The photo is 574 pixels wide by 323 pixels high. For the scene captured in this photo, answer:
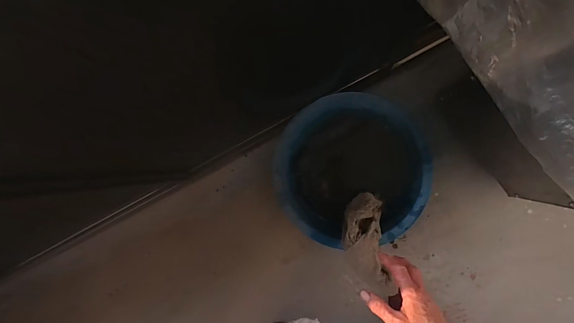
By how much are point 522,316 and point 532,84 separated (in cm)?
71.7

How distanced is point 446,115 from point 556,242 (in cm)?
43.1

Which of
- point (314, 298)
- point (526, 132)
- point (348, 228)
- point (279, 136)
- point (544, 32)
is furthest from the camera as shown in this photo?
point (314, 298)

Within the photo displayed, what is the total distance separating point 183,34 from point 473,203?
95.6cm

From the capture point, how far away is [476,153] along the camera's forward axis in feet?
2.578

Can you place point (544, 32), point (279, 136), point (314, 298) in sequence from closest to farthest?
1. point (544, 32)
2. point (279, 136)
3. point (314, 298)

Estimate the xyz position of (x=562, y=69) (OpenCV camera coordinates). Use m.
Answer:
(0.333, -0.111, 0.359)

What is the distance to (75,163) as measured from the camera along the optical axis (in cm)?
92.0

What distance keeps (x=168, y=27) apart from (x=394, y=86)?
657 millimetres

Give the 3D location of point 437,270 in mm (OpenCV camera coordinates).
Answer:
(412, 299, 816)

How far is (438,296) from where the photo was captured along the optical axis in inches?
31.88

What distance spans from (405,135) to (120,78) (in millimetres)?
821

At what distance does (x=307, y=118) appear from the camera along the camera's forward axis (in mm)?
778

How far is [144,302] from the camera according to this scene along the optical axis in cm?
102.9

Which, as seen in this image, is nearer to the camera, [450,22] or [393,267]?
[450,22]

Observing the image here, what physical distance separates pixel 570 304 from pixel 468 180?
40.2 centimetres

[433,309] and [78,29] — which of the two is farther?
[78,29]

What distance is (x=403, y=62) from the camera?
2.571 ft

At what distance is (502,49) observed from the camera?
38.7 cm

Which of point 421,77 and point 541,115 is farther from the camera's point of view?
point 421,77

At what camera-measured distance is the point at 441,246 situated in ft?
2.693

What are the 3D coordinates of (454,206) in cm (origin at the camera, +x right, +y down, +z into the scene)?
(45.9, 12.4, 81.5)

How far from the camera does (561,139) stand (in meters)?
0.389
